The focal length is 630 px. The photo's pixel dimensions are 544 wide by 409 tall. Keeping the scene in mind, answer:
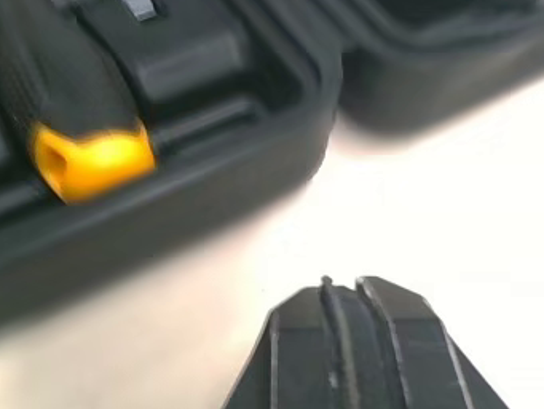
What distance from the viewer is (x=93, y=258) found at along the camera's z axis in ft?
0.397

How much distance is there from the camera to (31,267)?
0.116 m

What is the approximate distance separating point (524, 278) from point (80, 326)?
0.101 metres

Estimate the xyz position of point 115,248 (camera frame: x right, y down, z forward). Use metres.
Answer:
(-0.030, 0.008, 0.122)

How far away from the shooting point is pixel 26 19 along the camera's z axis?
15.9 centimetres

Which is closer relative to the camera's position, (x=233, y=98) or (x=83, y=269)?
(x=83, y=269)

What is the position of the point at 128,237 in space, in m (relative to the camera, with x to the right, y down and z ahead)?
(-0.028, 0.006, 0.122)

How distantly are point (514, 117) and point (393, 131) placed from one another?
0.037 meters

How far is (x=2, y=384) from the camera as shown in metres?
0.130

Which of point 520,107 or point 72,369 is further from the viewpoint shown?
point 520,107

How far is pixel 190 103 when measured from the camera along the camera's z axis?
15.0 cm

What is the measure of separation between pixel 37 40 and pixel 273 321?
0.110 meters

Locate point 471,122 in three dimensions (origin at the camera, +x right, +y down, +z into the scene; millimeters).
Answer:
(55, -23, 171)

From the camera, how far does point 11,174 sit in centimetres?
14.1

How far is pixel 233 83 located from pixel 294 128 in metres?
0.031

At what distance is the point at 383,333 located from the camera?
7.1cm

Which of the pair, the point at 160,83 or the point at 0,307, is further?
the point at 160,83

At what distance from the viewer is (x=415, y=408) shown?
0.062 m

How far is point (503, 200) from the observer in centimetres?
15.5

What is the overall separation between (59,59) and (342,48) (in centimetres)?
6.5
